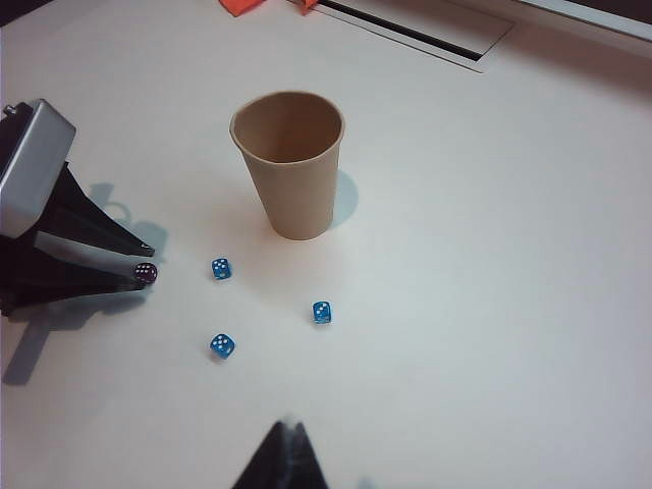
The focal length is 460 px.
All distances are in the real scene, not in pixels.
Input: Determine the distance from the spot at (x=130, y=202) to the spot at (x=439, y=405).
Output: 29.7 cm.
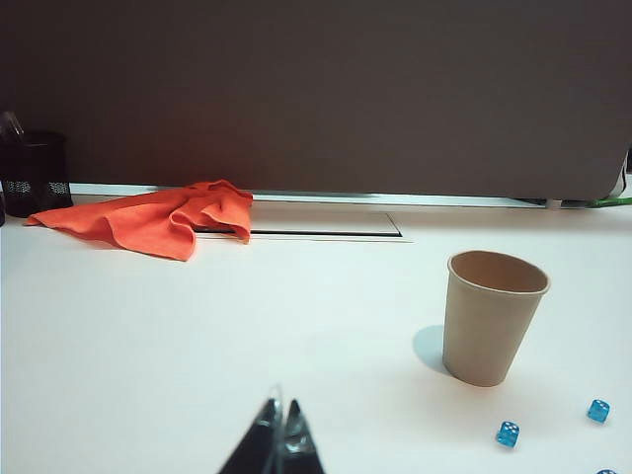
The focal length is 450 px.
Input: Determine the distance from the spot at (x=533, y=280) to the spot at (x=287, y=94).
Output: 43.6 cm.
